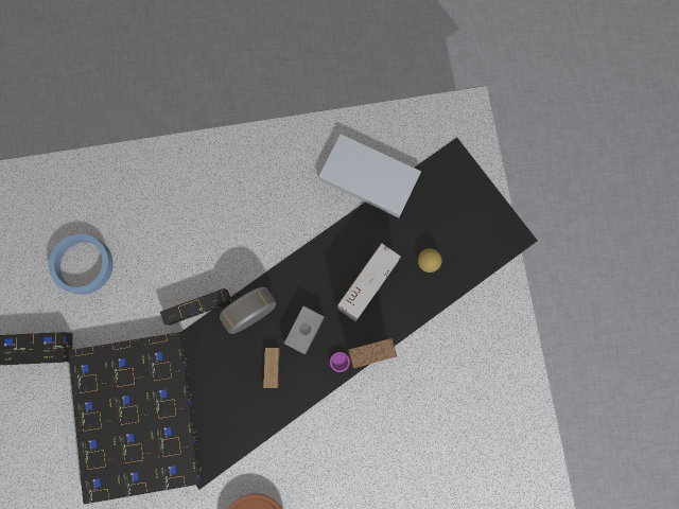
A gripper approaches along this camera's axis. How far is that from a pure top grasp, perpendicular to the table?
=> ~9°.
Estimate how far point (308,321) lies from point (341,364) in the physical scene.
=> ~3.5 in.
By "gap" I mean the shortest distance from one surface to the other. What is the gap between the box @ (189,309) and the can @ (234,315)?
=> ~0.5 in.
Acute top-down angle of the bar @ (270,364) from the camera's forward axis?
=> ~1°.
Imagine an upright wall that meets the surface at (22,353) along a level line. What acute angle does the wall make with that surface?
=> ~90°.
